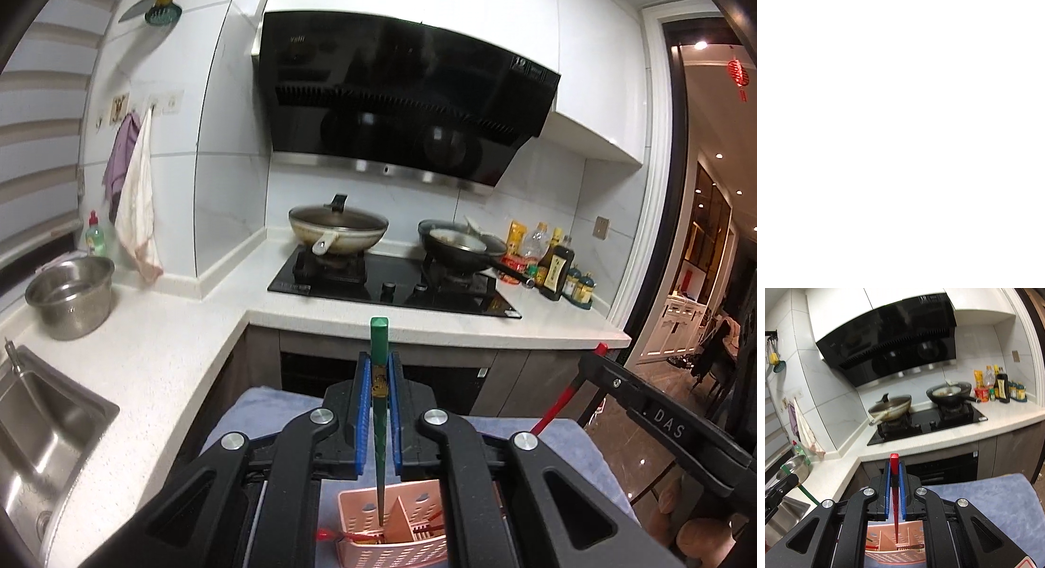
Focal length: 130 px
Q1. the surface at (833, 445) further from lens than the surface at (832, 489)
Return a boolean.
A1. true

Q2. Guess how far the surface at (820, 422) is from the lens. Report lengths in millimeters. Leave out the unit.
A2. 684

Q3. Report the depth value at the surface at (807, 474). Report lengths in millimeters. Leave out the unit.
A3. 644

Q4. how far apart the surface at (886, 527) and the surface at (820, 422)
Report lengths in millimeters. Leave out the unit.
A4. 702

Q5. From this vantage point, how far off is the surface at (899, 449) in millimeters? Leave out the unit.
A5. 688

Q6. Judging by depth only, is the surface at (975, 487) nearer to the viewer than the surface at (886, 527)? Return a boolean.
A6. false

